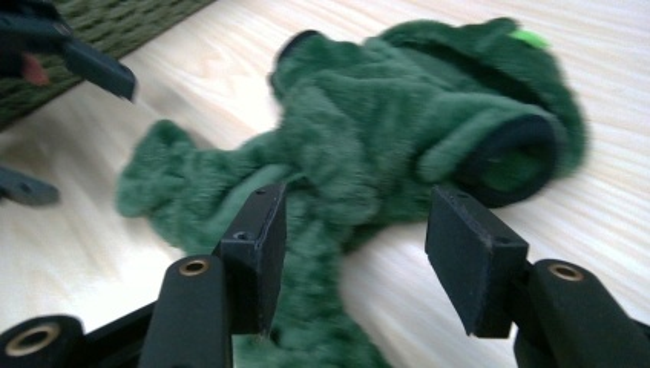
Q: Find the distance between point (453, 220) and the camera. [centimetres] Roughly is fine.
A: 8
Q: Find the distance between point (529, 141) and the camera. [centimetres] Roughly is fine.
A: 14
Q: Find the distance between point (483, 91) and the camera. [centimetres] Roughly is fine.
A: 19
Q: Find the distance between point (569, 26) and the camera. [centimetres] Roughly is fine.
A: 24
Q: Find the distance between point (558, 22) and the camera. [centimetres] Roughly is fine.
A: 24
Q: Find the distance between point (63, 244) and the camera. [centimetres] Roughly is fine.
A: 21
